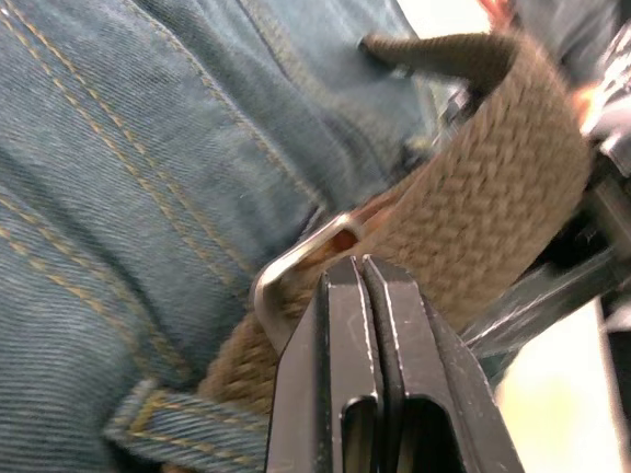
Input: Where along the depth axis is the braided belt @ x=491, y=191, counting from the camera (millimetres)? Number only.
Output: 102
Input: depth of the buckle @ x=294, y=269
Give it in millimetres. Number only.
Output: 120
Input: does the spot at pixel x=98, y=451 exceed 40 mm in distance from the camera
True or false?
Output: True
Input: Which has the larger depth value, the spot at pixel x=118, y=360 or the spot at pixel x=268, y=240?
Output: spot at pixel x=268, y=240
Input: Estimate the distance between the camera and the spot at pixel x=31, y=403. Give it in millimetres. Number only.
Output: 77
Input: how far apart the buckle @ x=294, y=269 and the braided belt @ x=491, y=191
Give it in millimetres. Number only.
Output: 55
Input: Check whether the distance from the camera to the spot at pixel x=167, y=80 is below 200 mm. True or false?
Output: True
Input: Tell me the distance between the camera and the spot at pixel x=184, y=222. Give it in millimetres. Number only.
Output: 114
